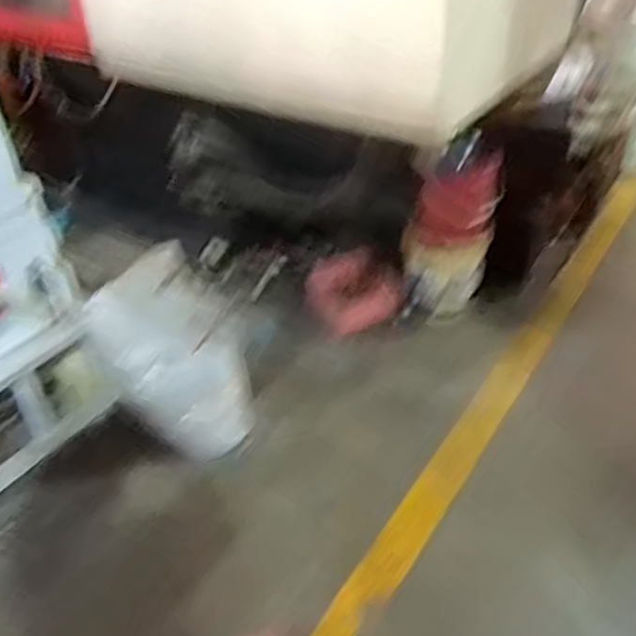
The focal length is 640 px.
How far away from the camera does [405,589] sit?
5.105ft

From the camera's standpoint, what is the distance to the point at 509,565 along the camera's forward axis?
1.583m

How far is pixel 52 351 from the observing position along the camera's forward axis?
5.330 feet

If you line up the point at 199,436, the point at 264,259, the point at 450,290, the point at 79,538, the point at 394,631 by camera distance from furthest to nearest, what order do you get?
the point at 264,259 > the point at 450,290 > the point at 199,436 > the point at 79,538 > the point at 394,631

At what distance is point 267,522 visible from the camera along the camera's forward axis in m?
1.663

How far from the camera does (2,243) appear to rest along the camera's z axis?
1420mm

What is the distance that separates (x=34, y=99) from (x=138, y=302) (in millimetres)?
1279

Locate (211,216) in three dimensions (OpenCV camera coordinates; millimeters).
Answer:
(-385, -365, 2310)

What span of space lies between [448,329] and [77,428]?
49.85 inches

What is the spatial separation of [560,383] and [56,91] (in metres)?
2.024

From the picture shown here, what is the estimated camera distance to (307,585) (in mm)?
1550

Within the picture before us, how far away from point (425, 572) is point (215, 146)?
1.489 meters

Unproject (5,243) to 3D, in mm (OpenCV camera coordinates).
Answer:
(-695, -166, 1423)

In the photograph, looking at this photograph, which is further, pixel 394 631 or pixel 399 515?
pixel 399 515

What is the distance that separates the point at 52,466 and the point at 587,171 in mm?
2327

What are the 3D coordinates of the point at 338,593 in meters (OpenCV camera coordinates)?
(0.050, 0.659, 1.535)

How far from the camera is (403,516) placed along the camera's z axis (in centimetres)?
166.2

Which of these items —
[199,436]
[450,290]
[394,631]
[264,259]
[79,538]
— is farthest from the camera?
[264,259]

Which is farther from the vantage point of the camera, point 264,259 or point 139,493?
point 264,259

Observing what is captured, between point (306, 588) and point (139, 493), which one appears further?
point (139, 493)

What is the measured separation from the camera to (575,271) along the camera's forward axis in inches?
102.23

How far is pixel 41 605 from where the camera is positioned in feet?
4.907

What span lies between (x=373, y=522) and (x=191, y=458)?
1.837ft
